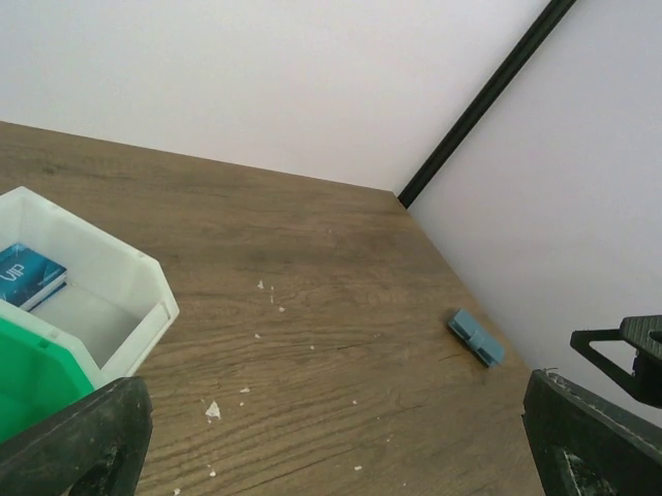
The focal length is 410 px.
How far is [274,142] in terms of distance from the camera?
2.475 feet

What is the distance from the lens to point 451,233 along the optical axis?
96.8 centimetres

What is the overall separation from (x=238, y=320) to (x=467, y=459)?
0.346 metres

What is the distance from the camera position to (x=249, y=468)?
0.377 meters

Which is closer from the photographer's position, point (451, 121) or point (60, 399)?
point (60, 399)

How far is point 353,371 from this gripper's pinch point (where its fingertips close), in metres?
0.453

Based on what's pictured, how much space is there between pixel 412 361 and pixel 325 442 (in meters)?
0.216

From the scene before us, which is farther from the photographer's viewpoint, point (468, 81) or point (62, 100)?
point (468, 81)

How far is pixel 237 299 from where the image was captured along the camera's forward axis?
51.7cm

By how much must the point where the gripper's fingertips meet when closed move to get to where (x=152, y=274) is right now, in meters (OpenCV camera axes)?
(-0.176, -0.013, 0.293)

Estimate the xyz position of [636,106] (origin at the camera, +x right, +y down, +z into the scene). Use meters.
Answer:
(0.522, -0.251, 0.694)

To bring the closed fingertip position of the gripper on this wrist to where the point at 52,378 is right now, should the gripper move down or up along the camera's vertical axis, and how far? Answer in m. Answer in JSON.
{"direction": "down", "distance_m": 0.059}

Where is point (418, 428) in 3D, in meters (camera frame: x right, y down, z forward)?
(0.107, 0.228, 0.520)

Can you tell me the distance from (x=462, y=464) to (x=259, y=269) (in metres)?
0.373

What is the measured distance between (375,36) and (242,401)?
1.984 ft

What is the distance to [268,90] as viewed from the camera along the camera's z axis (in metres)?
0.669

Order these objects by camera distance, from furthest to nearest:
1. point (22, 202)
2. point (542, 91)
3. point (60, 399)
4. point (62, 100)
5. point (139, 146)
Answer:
1. point (542, 91)
2. point (139, 146)
3. point (62, 100)
4. point (22, 202)
5. point (60, 399)

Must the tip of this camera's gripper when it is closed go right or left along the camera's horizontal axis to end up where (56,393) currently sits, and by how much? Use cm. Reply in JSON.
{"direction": "left", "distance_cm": 21.2}

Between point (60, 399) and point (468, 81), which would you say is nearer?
point (60, 399)

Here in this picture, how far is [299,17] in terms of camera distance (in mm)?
599

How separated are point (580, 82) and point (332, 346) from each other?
0.688 m

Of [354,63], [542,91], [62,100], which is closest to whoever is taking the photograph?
[62,100]

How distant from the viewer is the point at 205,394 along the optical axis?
40.6 centimetres

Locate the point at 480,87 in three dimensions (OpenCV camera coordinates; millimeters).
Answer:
(321, -364, 890)

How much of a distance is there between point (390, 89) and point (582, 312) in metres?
0.555

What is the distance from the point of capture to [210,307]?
48.6cm

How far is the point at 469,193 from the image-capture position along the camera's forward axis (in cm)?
93.9
